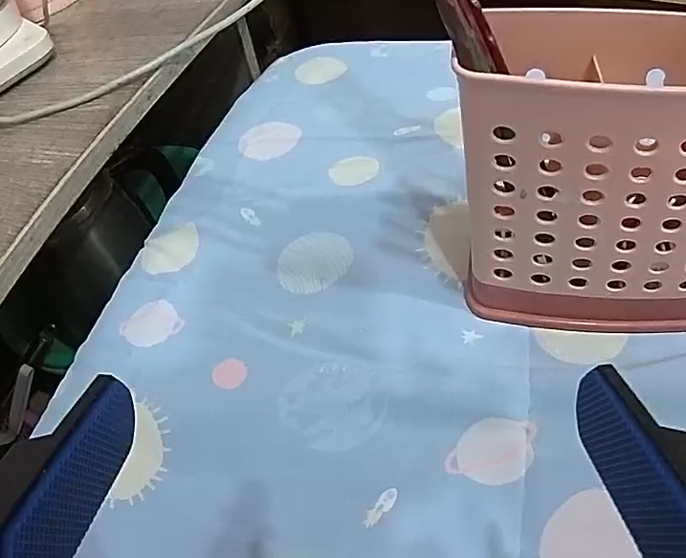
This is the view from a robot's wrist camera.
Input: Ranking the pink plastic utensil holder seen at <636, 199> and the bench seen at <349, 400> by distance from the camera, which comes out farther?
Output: bench
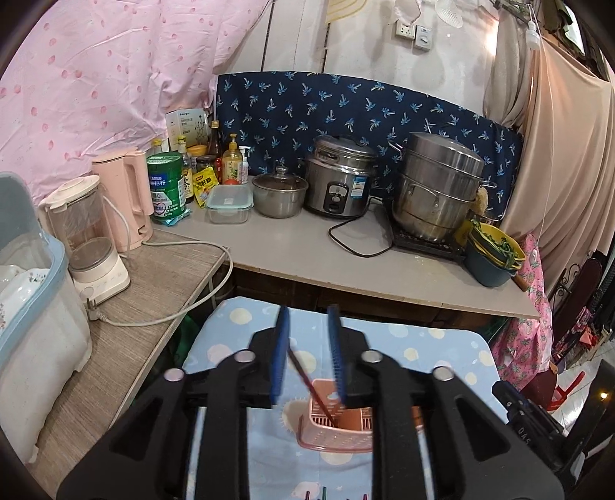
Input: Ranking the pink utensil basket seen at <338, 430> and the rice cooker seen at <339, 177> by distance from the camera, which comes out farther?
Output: rice cooker
